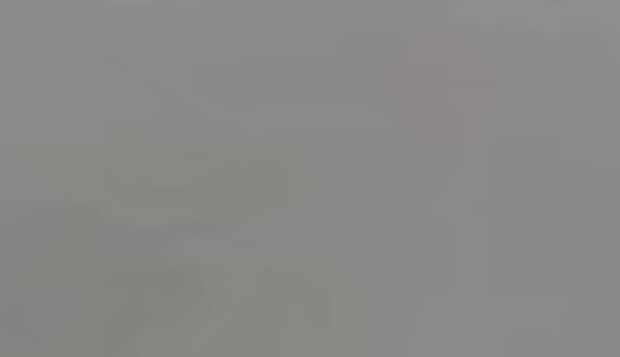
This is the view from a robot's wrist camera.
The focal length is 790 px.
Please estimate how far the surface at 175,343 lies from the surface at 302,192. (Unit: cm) 15.7
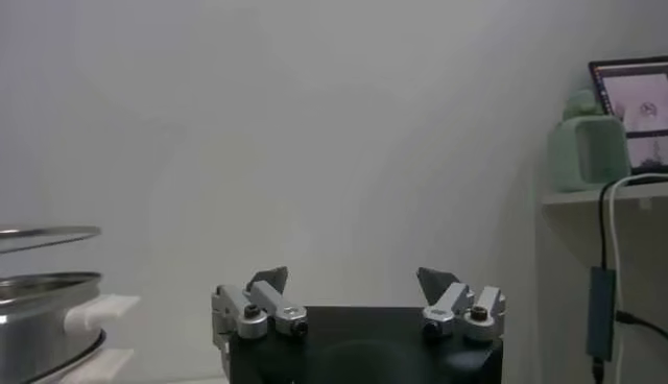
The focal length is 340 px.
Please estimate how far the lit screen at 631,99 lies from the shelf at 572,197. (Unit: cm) 24.7
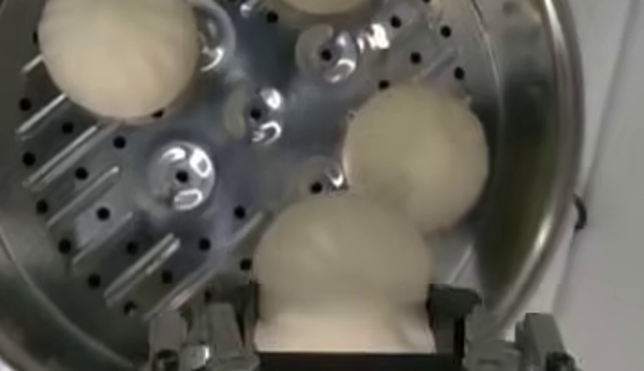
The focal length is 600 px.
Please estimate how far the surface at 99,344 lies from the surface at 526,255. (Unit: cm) 20.8
